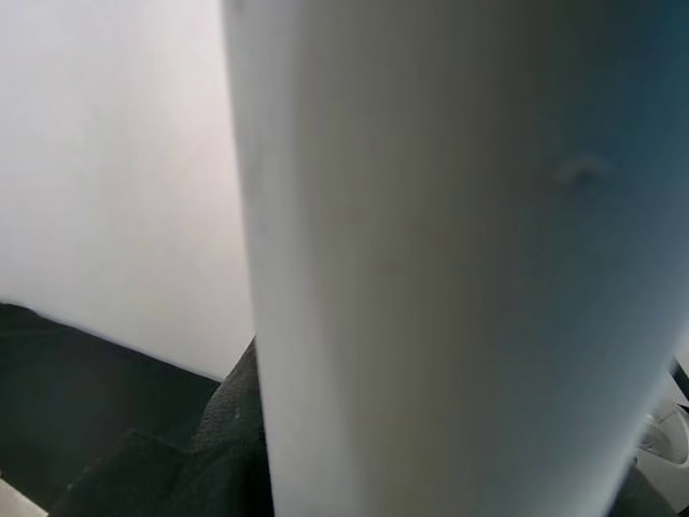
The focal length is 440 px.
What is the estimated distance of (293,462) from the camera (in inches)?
2.69

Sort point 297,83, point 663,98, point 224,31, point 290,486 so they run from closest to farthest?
1. point 290,486
2. point 663,98
3. point 297,83
4. point 224,31

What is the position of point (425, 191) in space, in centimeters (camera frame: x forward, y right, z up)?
(10.0, 1.7, 1.5)

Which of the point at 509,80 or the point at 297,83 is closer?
the point at 509,80

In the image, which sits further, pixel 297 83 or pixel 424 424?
pixel 297 83

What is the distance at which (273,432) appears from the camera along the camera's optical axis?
70 millimetres

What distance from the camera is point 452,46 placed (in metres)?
0.098

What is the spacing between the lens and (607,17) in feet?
0.285

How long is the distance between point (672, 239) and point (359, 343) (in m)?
0.096

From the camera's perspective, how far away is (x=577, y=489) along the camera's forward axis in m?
0.077

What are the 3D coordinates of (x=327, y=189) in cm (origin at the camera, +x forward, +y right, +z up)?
(13.3, -0.7, 2.1)

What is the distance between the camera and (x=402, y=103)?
0.107 m

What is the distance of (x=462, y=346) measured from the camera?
0.269 ft

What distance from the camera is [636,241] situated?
0.113 metres

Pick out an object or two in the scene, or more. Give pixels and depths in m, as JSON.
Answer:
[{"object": "leg", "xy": [452, 259], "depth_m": 0.094}]

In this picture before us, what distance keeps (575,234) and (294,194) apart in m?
0.090
